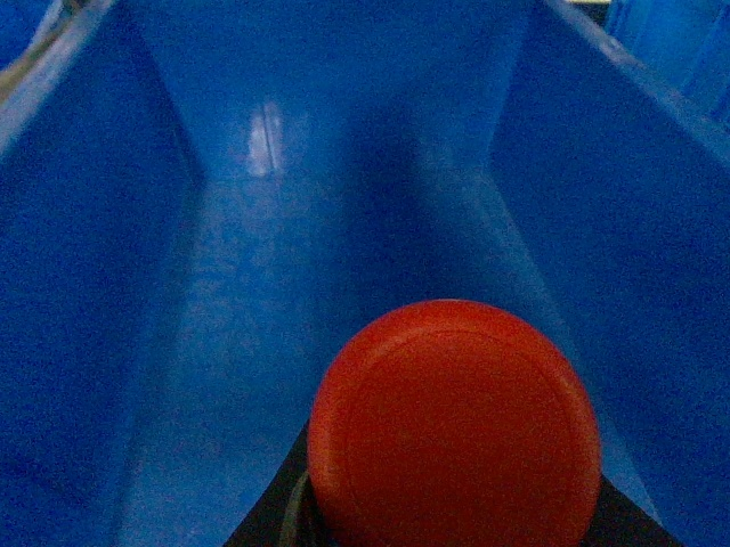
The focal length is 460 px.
The spot at pixel x=634, y=38 vs the red button @ x=455, y=427: is the first one nearer the camera?
Options: Yes | No

No

I'd like to know the distance between the red button @ x=455, y=427 and the spot at pixel x=185, y=54.
Options: 0.190 meters | 2.002 meters | 0.416 meters | 0.913 meters

0.416 meters

Which has the lower depth value, the spot at pixel x=601, y=82 or the spot at pixel x=185, y=54?
Options: the spot at pixel x=601, y=82 | the spot at pixel x=185, y=54

the spot at pixel x=601, y=82

how far away is the spot at pixel x=187, y=56 from the camera in this shot
Options: 0.077 meters | 0.223 meters | 0.381 meters | 0.131 meters

0.381 meters

How far is the spot at pixel x=695, y=127 from me, looking through this camera?
Options: 0.232 meters | 0.374 meters

0.232 meters

Please verify whether the lens is less than 0.1 meters from the spot at pixel x=457, y=522.
Options: No | Yes

Yes

